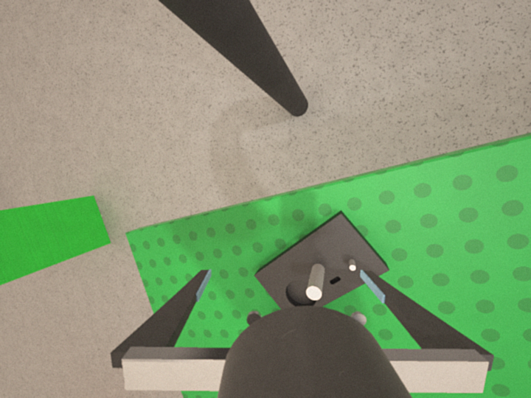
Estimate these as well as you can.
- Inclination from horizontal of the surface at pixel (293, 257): 0 deg
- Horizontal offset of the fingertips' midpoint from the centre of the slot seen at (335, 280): 2 inches
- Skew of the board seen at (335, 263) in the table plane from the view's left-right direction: 42 deg
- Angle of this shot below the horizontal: 68 deg
